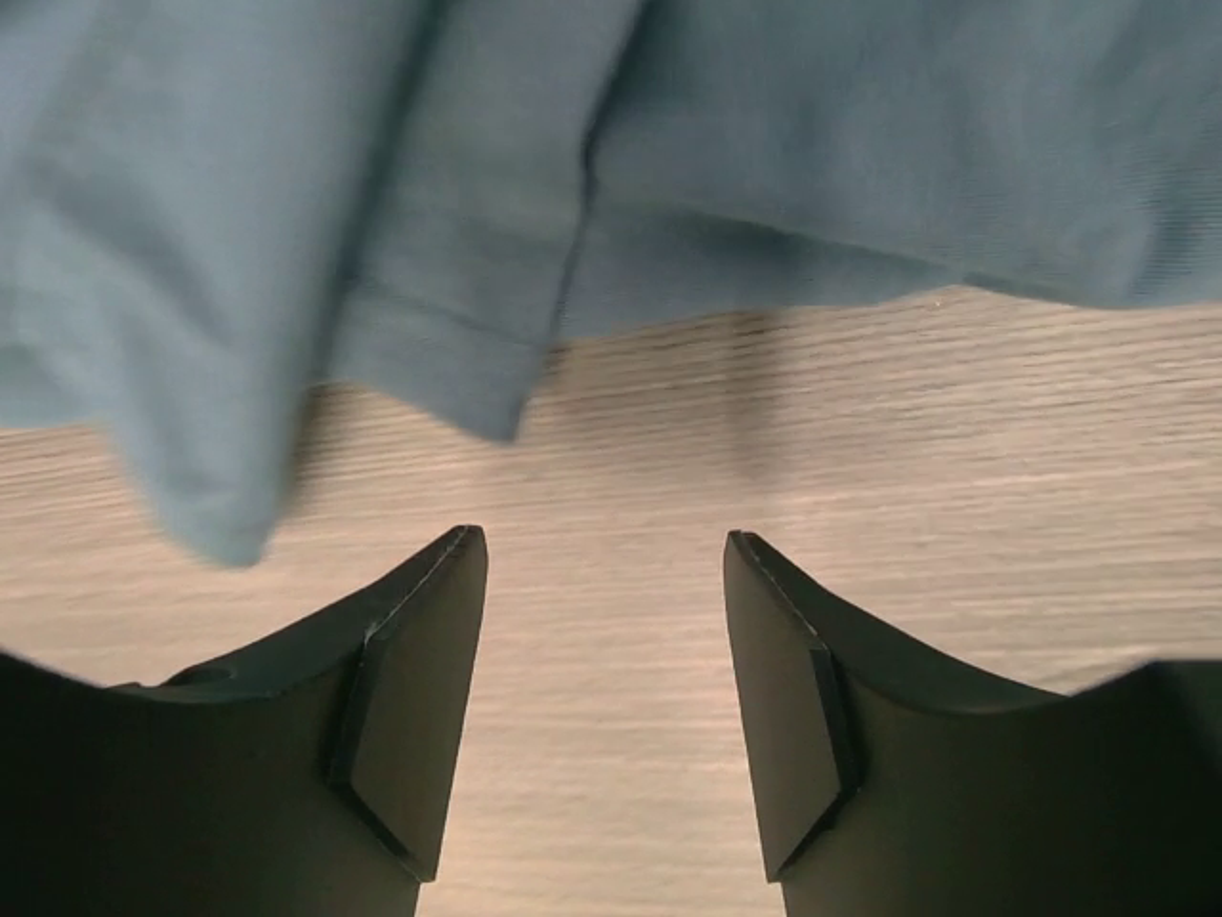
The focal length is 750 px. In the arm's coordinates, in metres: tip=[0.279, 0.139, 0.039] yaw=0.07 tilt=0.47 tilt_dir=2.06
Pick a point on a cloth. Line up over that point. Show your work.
Cloth: pixel (264, 199)
Spot straight below the gripper: (625, 486)
Gap right in the picture ≈ -0.068 m
Gap up in the picture ≈ 0.064 m
Picture right, in the arm's axes = (cos(yaw), sin(yaw)) = (cos(0.07), sin(0.07)) = (0.998, 0.070)
Picture up, in the arm's axes = (-sin(yaw), cos(yaw)) = (-0.070, 0.998)
Move = gap right × picture right + gap up × picture up = -0.068 × (0.998, 0.070) + 0.064 × (-0.070, 0.998) = (-0.072, 0.059) m
Target = tip + move = (0.279, 0.139) + (-0.072, 0.059) = (0.207, 0.198) m
Distance to move = √((-0.072)² + 0.059²) = 0.093 m
Already lined up (within 0.02 m)? 0.093 ≥ 0.02, so no
